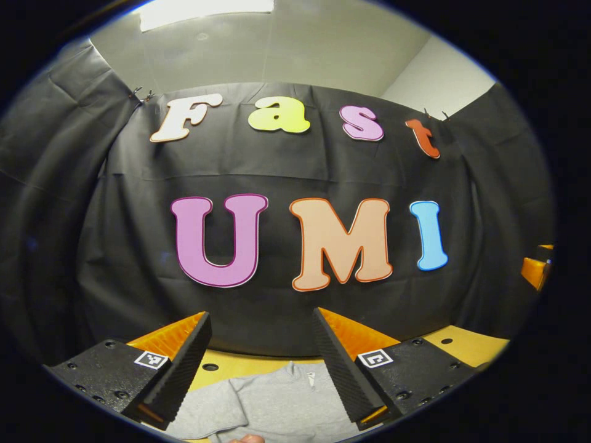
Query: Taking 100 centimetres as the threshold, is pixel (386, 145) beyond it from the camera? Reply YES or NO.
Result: NO
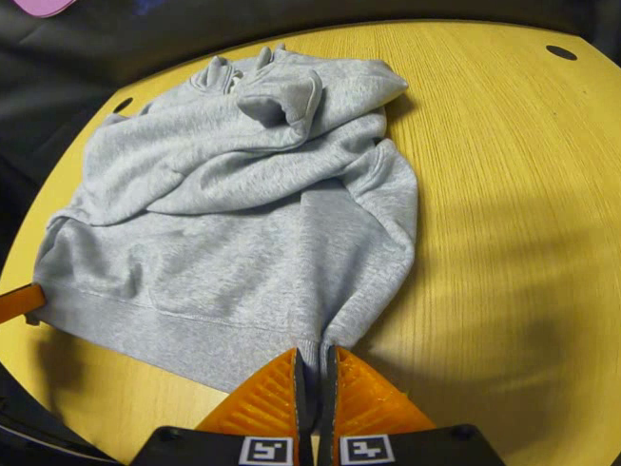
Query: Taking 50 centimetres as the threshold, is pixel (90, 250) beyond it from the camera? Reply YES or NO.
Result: NO
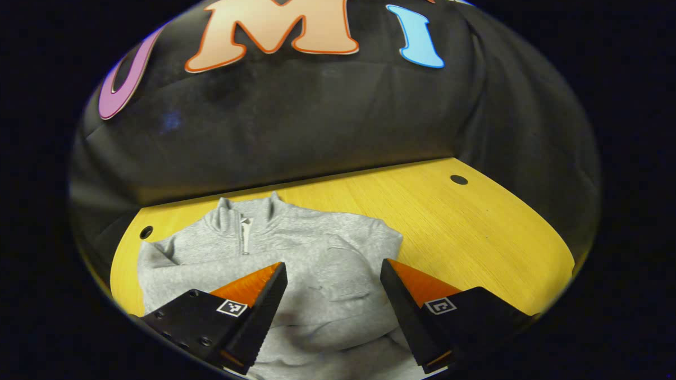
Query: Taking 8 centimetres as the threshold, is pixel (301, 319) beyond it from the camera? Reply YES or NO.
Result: YES
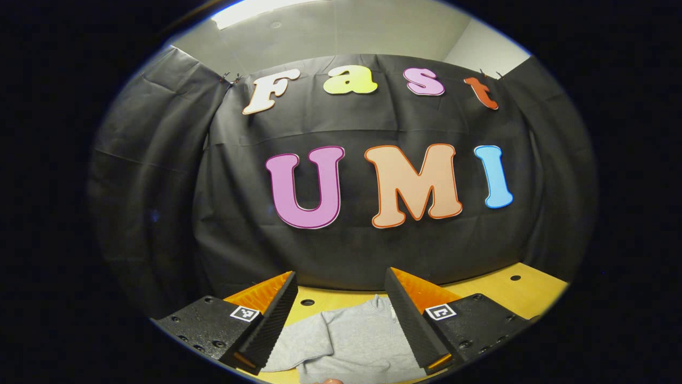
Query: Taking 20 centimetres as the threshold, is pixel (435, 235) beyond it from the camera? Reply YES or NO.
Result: YES
